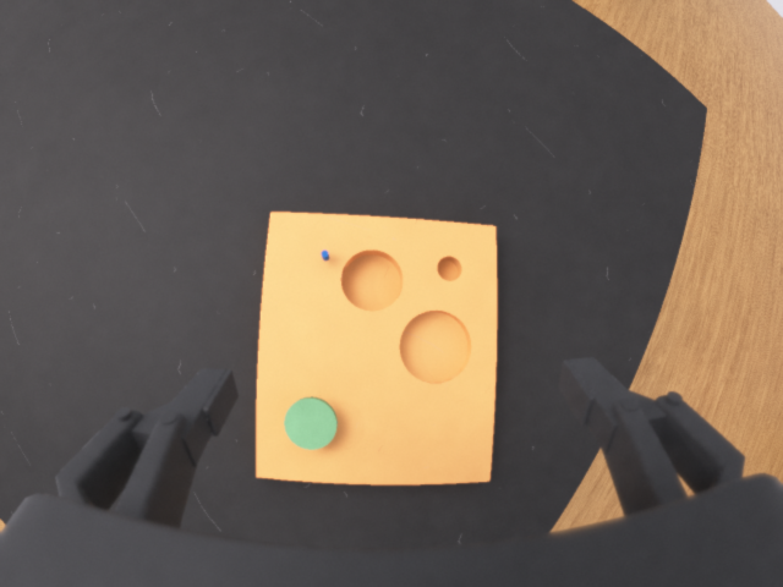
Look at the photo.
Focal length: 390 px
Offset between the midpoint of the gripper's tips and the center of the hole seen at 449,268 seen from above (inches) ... 3
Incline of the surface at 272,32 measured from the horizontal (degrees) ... 0
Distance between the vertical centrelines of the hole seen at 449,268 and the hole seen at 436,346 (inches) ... 2
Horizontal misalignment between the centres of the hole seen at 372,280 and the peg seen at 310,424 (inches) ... 3
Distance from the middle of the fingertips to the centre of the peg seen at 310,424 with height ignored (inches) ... 2
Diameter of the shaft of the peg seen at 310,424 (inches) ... 1
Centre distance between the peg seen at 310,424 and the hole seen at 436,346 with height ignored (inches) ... 3
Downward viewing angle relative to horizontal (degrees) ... 80
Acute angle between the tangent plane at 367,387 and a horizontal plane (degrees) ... 0
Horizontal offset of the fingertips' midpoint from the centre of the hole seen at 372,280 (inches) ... 2
